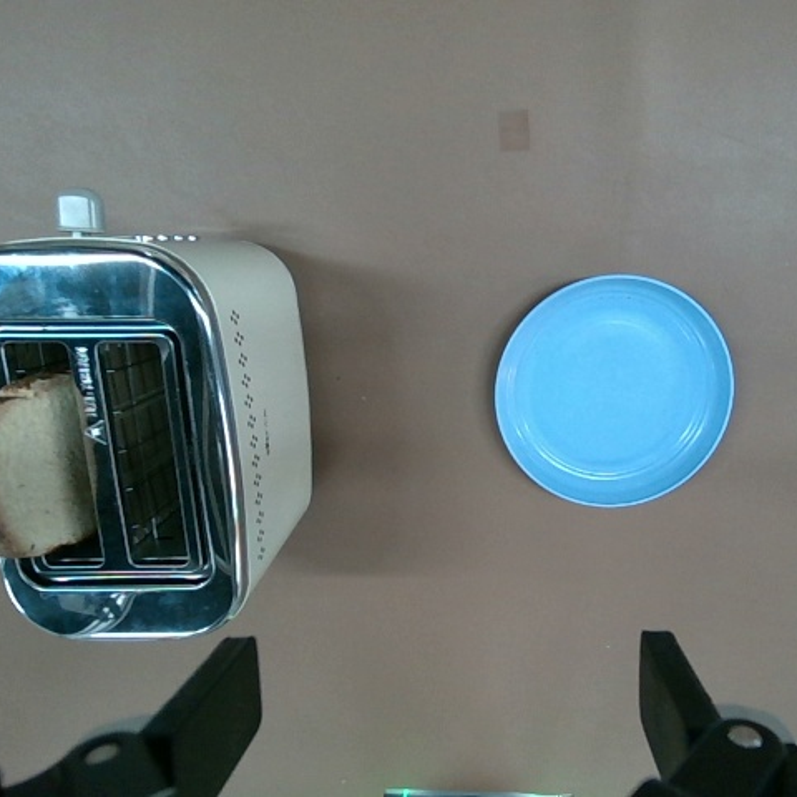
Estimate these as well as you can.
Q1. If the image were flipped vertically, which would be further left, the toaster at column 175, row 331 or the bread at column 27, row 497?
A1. the bread

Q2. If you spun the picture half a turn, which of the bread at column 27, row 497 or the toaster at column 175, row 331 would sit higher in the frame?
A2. the bread

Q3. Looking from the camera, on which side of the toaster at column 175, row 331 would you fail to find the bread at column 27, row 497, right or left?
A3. right

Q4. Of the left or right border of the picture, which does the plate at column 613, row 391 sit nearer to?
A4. right

